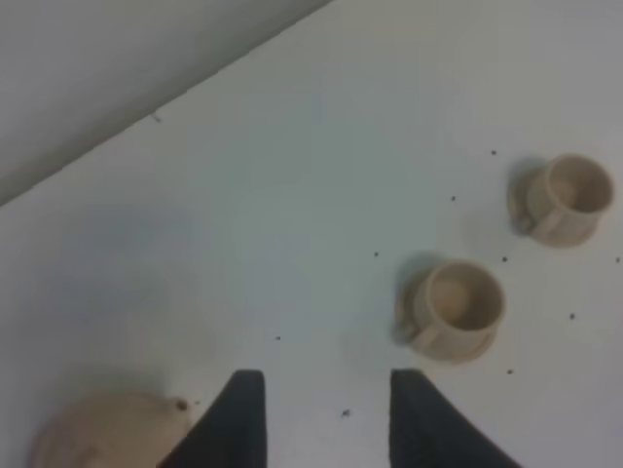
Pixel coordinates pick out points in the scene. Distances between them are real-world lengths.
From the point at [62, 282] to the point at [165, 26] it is 21.5 cm.
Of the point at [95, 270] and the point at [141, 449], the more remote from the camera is the point at [95, 270].
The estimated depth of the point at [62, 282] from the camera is 42.0 cm.
